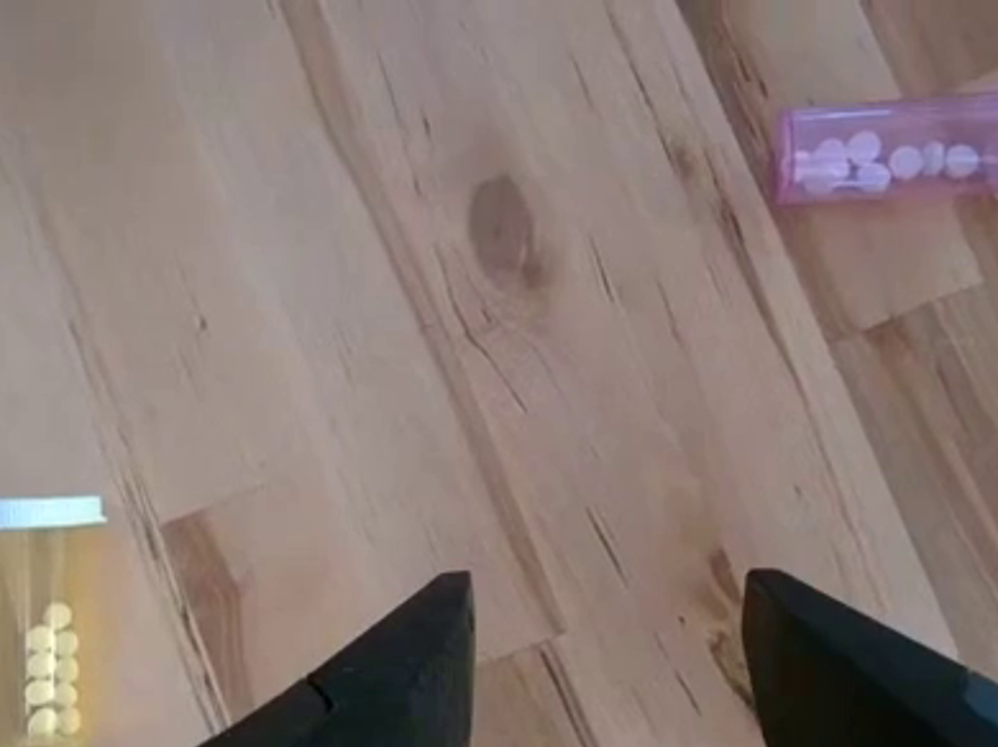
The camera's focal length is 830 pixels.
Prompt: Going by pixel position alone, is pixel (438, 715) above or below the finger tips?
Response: Below

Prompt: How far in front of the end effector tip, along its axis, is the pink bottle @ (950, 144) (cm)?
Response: ~12.7 cm

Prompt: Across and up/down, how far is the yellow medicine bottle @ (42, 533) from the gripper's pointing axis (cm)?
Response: Left by 13.3 cm, down by 3.1 cm

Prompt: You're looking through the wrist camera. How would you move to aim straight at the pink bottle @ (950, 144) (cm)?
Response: Right by 9.1 cm, up by 5.7 cm

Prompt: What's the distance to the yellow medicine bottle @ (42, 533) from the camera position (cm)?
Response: ~20.1 cm

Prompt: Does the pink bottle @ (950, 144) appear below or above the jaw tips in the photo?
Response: Above

